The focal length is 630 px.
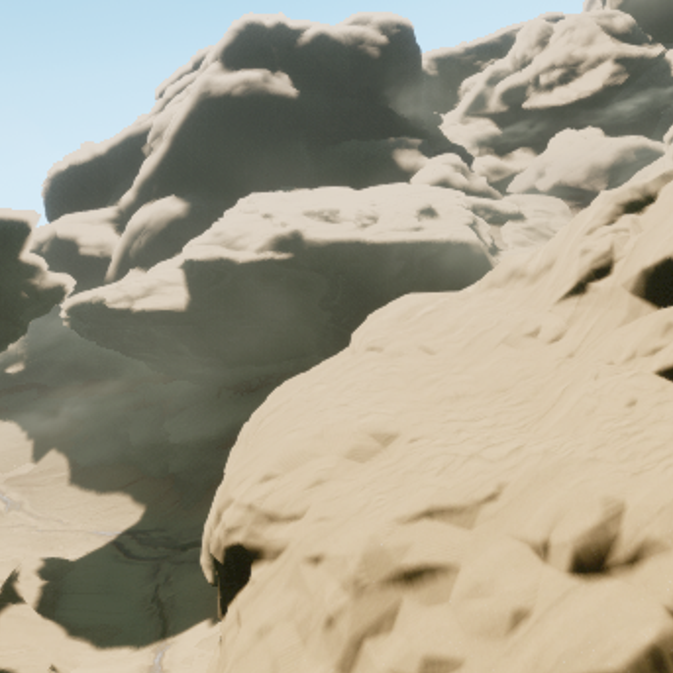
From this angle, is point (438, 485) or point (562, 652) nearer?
point (562, 652)

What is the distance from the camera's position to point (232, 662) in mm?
13078

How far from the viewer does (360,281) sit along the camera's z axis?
157 ft

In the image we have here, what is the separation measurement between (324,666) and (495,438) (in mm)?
5884

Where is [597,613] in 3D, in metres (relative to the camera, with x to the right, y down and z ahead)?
(4.02, 4.11, 10.40)

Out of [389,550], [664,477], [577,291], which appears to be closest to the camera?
[664,477]

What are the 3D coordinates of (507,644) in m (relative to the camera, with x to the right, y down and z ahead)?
(2.70, 4.70, 10.77)

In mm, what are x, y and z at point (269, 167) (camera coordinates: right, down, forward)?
(-8293, -21425, 76263)

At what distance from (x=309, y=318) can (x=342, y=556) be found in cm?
3666

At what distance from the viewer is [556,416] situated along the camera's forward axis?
14.7 meters

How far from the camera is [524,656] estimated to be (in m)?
10.5

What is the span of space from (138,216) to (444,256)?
41.7 metres

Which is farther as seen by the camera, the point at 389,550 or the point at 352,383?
the point at 352,383

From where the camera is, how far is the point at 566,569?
36.5ft

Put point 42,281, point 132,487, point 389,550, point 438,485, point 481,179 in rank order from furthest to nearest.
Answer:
point 481,179 > point 132,487 > point 42,281 > point 438,485 > point 389,550

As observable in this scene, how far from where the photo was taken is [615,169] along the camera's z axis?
248 feet

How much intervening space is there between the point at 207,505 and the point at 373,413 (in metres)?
35.9

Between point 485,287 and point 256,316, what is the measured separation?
28038 mm

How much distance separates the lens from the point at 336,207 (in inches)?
2096

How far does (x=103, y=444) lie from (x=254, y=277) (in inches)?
910

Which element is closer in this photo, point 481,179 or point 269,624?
point 269,624

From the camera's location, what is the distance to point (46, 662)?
30.1m

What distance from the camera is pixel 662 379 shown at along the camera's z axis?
47.4 ft
